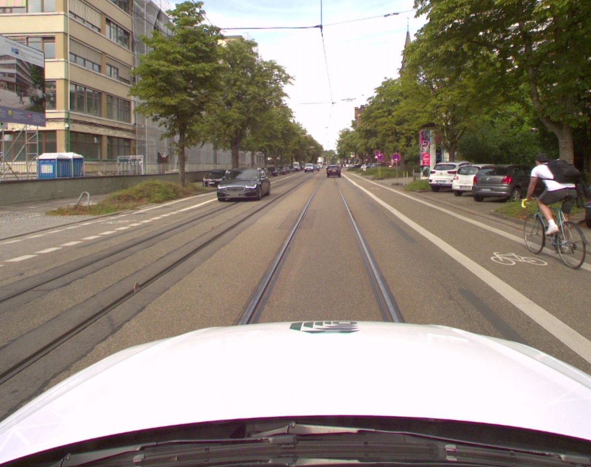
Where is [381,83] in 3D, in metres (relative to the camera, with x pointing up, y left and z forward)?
(16.03, -9.44, 42.36)

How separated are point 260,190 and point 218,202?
189cm

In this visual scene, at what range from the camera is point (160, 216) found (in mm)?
13626

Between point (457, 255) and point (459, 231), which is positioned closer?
point (457, 255)

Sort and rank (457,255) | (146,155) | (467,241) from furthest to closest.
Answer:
(146,155) > (467,241) > (457,255)

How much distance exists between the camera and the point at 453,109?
26827 millimetres

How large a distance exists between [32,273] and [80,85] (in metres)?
35.7

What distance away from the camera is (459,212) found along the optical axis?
42.4 ft

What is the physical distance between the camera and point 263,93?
3386 centimetres

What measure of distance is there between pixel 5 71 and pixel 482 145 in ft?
99.3

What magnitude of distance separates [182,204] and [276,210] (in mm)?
5941

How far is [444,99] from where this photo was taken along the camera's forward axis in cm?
2202

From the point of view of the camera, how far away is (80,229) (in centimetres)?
1138

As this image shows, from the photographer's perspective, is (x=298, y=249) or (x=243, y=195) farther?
(x=243, y=195)

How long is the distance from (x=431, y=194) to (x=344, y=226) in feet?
38.9

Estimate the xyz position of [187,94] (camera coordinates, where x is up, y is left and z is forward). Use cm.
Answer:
(850, 667, 2480)

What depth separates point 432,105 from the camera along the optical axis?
24075 millimetres

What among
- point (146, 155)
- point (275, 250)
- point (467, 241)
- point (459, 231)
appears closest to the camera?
point (275, 250)

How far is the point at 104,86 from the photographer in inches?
1554

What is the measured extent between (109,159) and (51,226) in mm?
37837

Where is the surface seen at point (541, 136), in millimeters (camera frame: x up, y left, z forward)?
(4653, -12167, 19132)

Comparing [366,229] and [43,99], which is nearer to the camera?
[366,229]

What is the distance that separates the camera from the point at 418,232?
30.2 feet
